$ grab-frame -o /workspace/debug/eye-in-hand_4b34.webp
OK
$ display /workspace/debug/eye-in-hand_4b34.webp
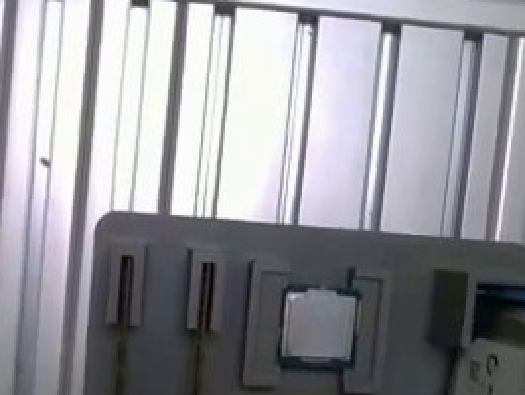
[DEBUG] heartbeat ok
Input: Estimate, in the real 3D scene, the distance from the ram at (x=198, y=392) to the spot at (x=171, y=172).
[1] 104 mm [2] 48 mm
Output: [1]
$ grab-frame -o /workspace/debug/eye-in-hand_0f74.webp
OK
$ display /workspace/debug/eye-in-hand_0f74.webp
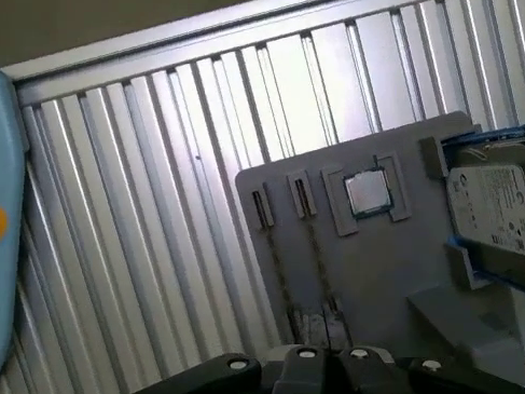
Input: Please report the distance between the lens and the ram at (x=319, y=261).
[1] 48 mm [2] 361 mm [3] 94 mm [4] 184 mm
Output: [2]
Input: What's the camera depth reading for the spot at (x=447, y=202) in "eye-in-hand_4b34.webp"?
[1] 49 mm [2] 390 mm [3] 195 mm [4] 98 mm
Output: [2]
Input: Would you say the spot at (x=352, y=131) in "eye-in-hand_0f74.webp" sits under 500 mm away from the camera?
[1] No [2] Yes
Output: [2]
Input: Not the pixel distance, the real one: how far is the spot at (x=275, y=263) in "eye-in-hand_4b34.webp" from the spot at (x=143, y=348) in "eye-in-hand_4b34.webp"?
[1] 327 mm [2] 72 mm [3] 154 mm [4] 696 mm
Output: [2]
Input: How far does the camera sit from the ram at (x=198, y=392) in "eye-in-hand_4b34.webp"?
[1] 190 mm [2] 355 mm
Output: [2]
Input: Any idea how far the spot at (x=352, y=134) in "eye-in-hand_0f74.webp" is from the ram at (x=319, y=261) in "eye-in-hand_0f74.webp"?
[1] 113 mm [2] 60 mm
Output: [1]
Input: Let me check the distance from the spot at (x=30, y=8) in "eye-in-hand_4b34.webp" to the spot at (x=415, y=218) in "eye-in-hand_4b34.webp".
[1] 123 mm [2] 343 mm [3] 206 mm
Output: [3]
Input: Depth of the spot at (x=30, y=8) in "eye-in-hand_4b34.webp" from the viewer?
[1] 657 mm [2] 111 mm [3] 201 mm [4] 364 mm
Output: [4]
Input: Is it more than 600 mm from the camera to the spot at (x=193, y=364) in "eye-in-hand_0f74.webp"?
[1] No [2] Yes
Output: [1]
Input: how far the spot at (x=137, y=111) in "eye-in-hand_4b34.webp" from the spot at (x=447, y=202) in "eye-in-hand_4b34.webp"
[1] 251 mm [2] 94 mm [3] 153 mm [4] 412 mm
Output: [3]
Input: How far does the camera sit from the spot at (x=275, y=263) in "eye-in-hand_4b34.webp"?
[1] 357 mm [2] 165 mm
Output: [1]
